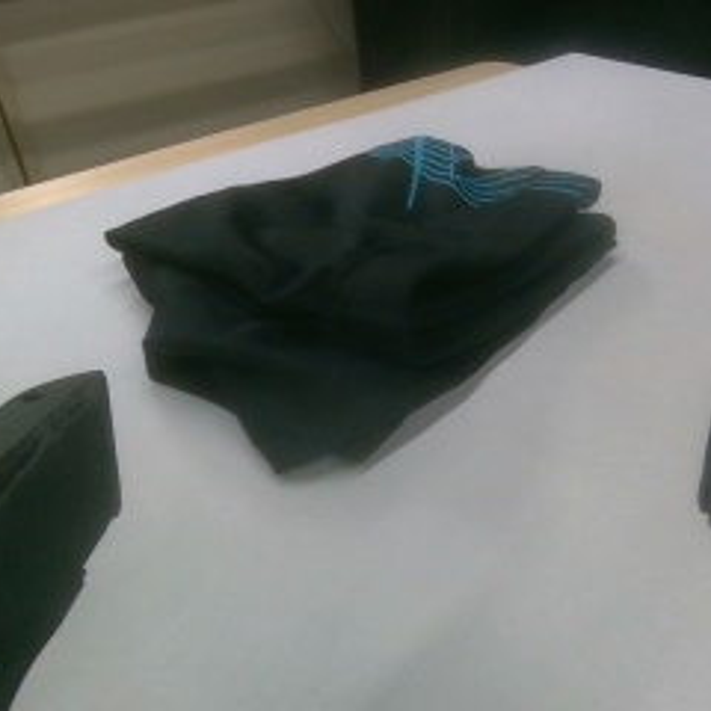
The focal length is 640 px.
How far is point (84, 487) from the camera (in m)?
0.084
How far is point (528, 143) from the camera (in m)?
0.428
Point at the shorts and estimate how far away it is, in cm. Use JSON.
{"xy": [368, 279], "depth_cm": 22.0}
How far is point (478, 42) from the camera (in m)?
1.304
